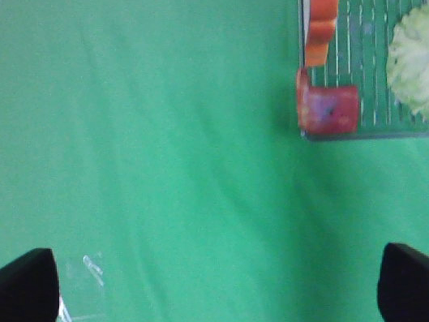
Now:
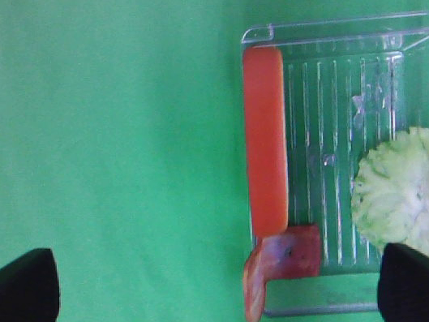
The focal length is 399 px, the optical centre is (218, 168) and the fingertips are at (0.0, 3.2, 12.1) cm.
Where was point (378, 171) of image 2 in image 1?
[410, 35]
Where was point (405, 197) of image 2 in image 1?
out of view
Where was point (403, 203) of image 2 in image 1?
out of view
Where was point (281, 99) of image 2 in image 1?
out of view
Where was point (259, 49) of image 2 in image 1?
out of view
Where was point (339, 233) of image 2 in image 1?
[375, 95]
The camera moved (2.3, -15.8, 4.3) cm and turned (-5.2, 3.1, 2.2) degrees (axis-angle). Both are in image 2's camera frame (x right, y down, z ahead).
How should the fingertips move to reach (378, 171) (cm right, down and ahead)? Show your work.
Same point in image 1: (410, 35)
Lens distortion: small
Without the rotation = (410, 35) rotated by (5.2, -3.1, -2.2) degrees = (384, -10)
Disparity in y = -10 - 171 = -181 px
Pixels from centre = -10 - 168 = -178 px
Depth = (focal length · move down - pixels from centre · move ahead) / disparity = (399 · (-15.8) - (-178) · 4.3) / (-181) = (-6304.2 - (-765.4)) / (-181) = -5538.8 / (-181) = 30.6 cm
Right of the camera = (x - centre x) · depth / focal length = (378 - 218) · 30.6 / 399 = 12.3 cm
Down from the camera = (y - centre y) · depth / focal length = (171 - 168) · 30.6 / 399 = 0.2 cm
Offset = (right, down, depth) - fingertips = (12.3, 0.2, 30.6) - (0.0, 3.2, 12.1) = (12.3, -3.0, 18.5) cm
Would the fingertips close on that exact spot? no
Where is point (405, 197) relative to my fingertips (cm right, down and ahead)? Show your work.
Same point in image 1: out of view, so can't triangulate
Estimated depth ≈ 30.3 cm
Right of the camera ≈ 14.0 cm
Down from the camera ≈ 2.2 cm
Offset = (right, down, depth) - fingertips = (14.0, 2.2, 30.3) - (0.0, 3.2, 12.1) = (14.0, -1.0, 18.2) cm
Would the fingertips close on that exact spot? no
